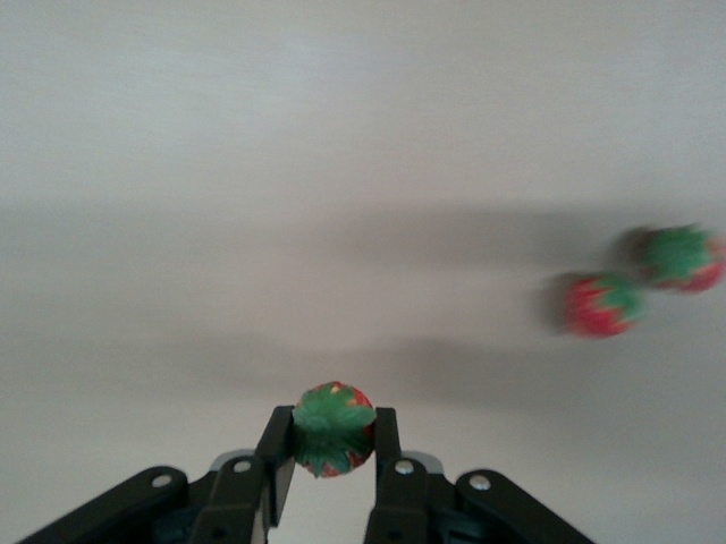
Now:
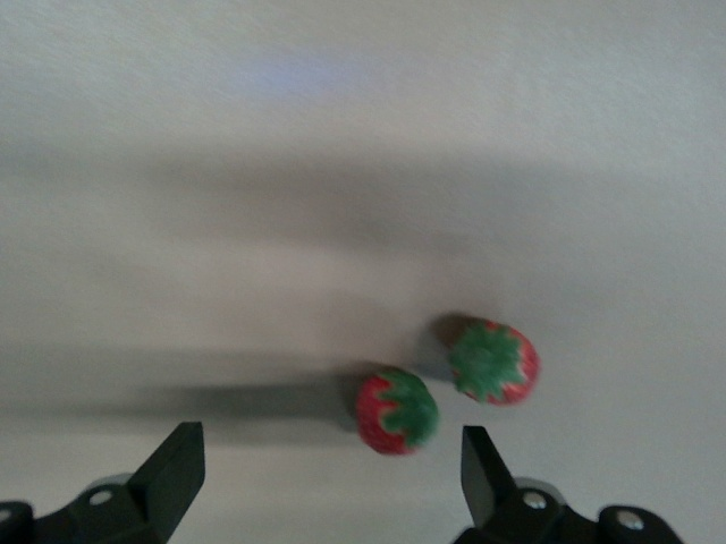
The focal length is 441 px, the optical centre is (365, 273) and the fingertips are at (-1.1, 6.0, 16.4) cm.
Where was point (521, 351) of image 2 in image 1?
[708, 241]
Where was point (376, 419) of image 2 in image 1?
[590, 307]
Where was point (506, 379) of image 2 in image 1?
[699, 262]
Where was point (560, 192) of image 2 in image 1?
out of view
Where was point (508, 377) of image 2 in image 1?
[701, 261]
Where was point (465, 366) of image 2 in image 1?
[657, 259]
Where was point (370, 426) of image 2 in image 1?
[586, 312]
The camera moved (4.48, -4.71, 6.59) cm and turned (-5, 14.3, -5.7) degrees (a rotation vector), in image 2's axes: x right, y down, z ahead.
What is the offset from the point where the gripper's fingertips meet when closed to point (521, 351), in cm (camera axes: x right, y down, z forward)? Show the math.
Match in image 1: (708, 241)
Lens distortion: small
With the camera's turn undone = (708, 241) rotated by (5, -14.3, 5.7) degrees = (562, 234)
Shift in y = 234 - 351 = -117 px
Pixels from centre = 234 - 273 = -39 px
Depth = (focal length * move down - pixels from centre * move ahead) / shift = (441 * (-4.71) - (-39) * 6.59) / (-117) = (-2077.11 - (-257.01)) / (-117) = -1820.1 / (-117) = 15.6 cm
Right of the camera = (x - centre x) * depth / focal length = (521 - 365) * 15.6 / 441 = 5.5 cm
Down from the camera = (y - centre y) * depth / focal length = (351 - 273) * 15.6 / 441 = 2.8 cm
Offset = (right, down, depth) - fingertips = (5.5, 2.8, 15.6) - (-1.1, 6.0, 16.4) = (6.6, -3.2, -0.8) cm
If I closed now, would that point be between the fingertips? no
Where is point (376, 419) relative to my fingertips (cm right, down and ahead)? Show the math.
Match in image 1: (590, 307)
Lens distortion: small
With the camera's turn undone = (590, 307) rotated by (5, -14.3, 5.7) degrees = (462, 282)
Shift in y = 282 - 419 = -137 px
Pixels from centre = 282 - 273 = 9 px
Depth = (focal length * move down - pixels from centre * move ahead) / shift = (441 * (-4.71) - 9 * 6.59) / (-137) = (-2077.11 - 59.31) / (-137) = -2136.42 / (-137) = 15.6 cm
Right of the camera = (x - centre x) * depth / focal length = (376 - 365) * 15.6 / 441 = 0.4 cm
Down from the camera = (y - centre y) * depth / focal length = (419 - 273) * 15.6 / 441 = 5.2 cm
Offset = (right, down, depth) - fingertips = (0.4, 5.2, 15.6) - (-1.1, 6.0, 16.4) = (1.5, -0.8, -0.8) cm
If I closed now, would that point be between the fingertips? yes
